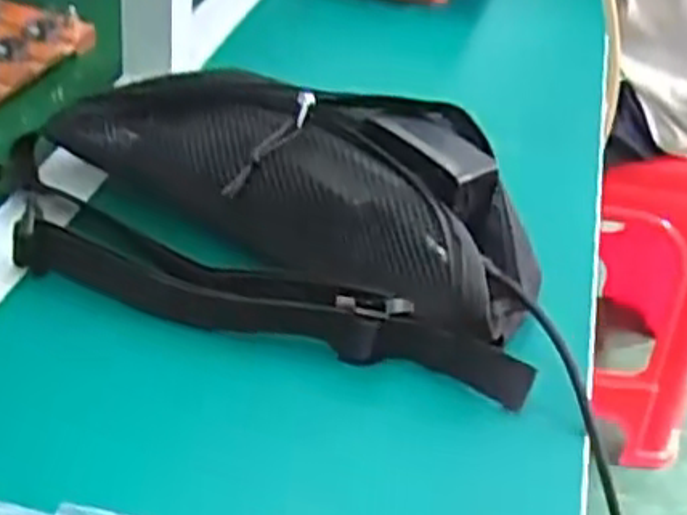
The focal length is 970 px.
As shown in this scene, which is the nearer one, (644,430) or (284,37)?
(284,37)

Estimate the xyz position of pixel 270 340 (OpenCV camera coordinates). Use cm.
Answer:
(-3.6, 4.1, 48.1)

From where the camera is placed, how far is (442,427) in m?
0.46

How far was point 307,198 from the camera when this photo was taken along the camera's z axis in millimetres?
507

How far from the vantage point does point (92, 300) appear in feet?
1.63

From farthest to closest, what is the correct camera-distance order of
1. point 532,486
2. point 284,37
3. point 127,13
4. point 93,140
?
point 284,37, point 127,13, point 93,140, point 532,486

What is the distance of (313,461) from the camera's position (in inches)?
18.81

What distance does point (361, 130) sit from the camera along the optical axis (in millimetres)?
523

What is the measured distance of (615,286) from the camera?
5.191 ft

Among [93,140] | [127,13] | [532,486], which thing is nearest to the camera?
[532,486]

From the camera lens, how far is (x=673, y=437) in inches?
53.81

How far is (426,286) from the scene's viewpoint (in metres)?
0.49

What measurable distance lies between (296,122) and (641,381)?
0.90m

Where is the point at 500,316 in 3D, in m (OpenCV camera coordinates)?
(0.079, 0.030, 0.493)

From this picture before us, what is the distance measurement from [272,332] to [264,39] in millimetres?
565

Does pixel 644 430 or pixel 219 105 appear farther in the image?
pixel 644 430

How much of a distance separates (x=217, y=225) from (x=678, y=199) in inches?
31.81

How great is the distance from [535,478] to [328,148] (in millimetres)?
200

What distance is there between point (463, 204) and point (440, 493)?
0.15 m

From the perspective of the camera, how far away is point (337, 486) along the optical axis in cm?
48.0

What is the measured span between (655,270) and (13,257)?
1235mm

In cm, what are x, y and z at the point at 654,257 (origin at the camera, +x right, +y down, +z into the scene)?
(48.4, 0.0, 151.2)

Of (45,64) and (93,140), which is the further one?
(45,64)
